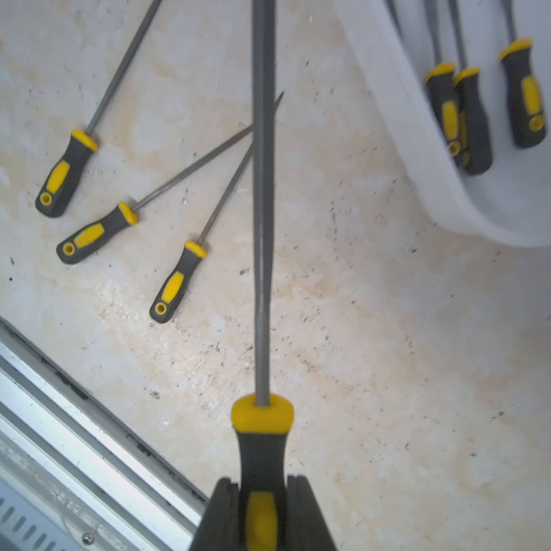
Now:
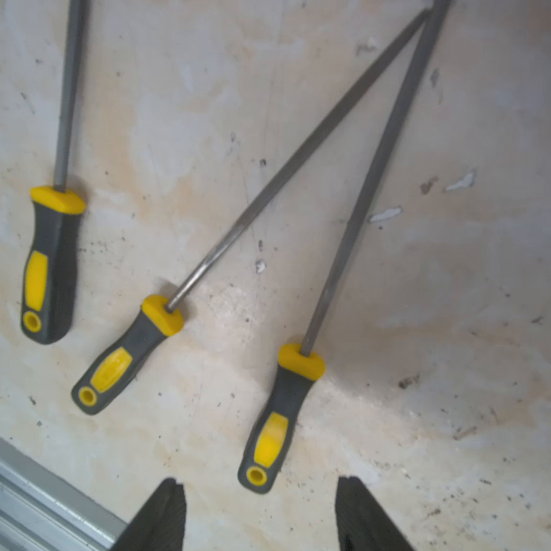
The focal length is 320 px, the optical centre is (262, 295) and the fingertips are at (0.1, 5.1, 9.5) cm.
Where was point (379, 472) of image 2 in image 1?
[226, 323]
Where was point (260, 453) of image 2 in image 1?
[165, 294]
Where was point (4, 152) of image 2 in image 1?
[55, 108]
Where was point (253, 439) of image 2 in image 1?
[163, 286]
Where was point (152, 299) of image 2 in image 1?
[124, 202]
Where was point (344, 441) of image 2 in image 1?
[210, 303]
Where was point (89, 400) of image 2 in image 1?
[69, 252]
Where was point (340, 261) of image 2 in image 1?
[220, 205]
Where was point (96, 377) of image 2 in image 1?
[78, 238]
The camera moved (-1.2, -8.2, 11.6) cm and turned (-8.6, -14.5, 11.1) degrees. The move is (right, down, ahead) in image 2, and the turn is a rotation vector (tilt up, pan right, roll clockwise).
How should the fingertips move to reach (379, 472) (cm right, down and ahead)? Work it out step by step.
Match in image 1: (226, 323)
Lens distortion: small
Corrected for the turn = (226, 323) rotated by (8.6, 14.5, -11.1) degrees = (308, 273)
Disparity in y = 273 − 472 = -199 px
Pixels from centre = 273 − 295 = -22 px
Depth = (focal length × move down − pixels from centre × move ahead) ÷ disparity = (320 × (-8.2) − (-22) × 11.6) ÷ (-199) = (-2624 − (-255.2)) ÷ (-199) = -2368.8 ÷ (-199) = 11.9 cm
Right of the camera ≈ 4.4 cm
Down from the camera ≈ 6.1 cm
From the fingertips = (right, down, depth) − fingertips = (4.4, 6.1, 11.9) − (0.1, 5.1, 9.5) = (4.3, 1.0, 2.4) cm
Is that point where the fingertips would close? no
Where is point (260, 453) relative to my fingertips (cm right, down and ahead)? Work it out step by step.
Match in image 1: (165, 294)
Lens distortion: small
Corrected for the turn = (165, 294) rotated by (8.6, 14.5, -11.1) degrees = (245, 257)
Disparity in y = 257 − 453 = -196 px
Pixels from centre = 257 − 295 = -38 px
Depth = (focal length × move down − pixels from centre × move ahead) ÷ disparity = (320 × (-8.2) − (-38) × 11.6) ÷ (-196) = (-2624 − (-440.8)) ÷ (-196) = -2183.2 ÷ (-196) = 11.1 cm
Right of the camera ≈ -0.1 cm
Down from the camera ≈ 5.1 cm
From the fingertips = (right, down, depth) − fingertips = (-0.1, 5.1, 11.1) − (0.1, 5.1, 9.5) = (-0.2, 0.0, 1.6) cm
Is that point where the fingertips would close? maybe
